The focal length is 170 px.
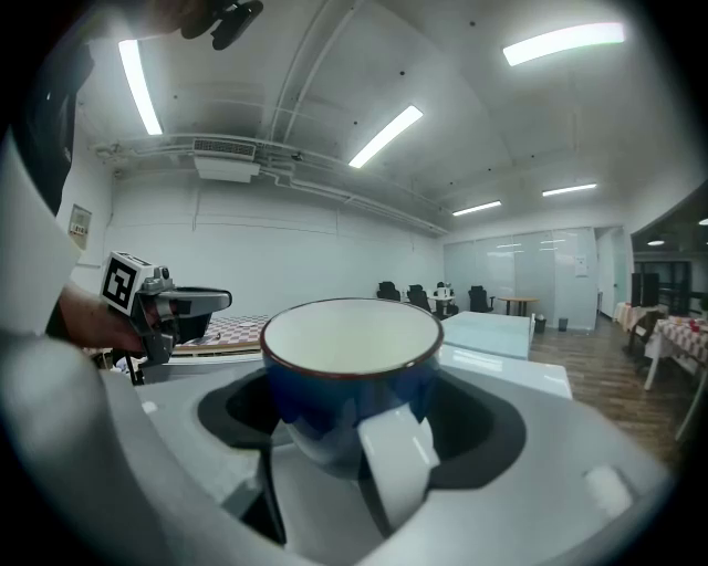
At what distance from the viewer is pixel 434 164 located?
325.0 centimetres

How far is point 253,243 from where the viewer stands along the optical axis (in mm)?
2691

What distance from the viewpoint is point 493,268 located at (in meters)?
4.12

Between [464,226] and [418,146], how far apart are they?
3.29m

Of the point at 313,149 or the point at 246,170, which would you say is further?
the point at 313,149

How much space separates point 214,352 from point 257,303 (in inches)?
78.75

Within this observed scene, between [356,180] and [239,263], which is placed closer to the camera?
[239,263]

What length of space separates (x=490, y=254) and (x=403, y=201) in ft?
10.16

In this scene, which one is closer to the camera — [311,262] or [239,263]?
[239,263]

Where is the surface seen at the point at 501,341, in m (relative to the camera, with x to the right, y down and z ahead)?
(1.094, 0.437, 0.974)

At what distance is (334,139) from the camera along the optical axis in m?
2.56

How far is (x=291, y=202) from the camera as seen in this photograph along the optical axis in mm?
3026

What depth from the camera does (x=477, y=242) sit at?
4.53 metres

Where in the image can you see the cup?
(347,355)

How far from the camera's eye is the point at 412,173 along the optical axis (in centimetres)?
369.7

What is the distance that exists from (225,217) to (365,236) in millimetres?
3004

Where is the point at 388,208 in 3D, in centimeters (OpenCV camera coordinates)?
(76.7, -169.4, 358.0)

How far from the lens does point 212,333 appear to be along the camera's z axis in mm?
1145
